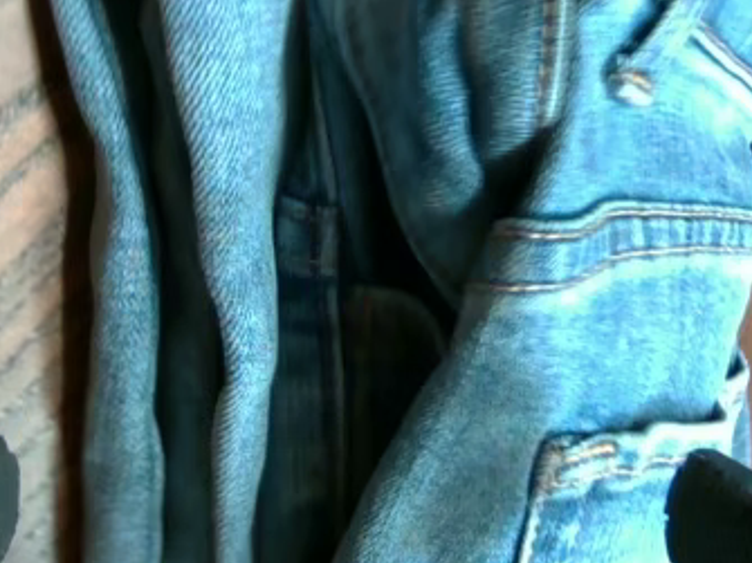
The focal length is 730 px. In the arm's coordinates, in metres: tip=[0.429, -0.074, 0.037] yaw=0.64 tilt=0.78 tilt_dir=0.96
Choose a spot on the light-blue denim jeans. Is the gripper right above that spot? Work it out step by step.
Light-blue denim jeans: pixel (443, 28)
Spot straight below the gripper: (246, 415)
Offset right in the image ≈ 0.026 m
Offset up in the image ≈ 0.057 m
Image right, in the arm's axes = (cos(yaw), sin(yaw)) = (cos(0.64), sin(0.64)) = (0.802, 0.597)
Image up, in the arm's axes = (-sin(yaw), cos(yaw)) = (-0.597, 0.802)
Move = offset right × image right + offset up × image up = 0.026 × (0.802, 0.597) + 0.057 × (-0.597, 0.802) = (-0.013, 0.061) m
Goal = tip + move = (0.429, -0.074) + (-0.013, 0.061) = (0.416, -0.013) m
Distance to move = √((-0.013)² + 0.061²) = 0.062 m
Lined up (within 0.02 m)? 0.062 ≥ 0.02, so no
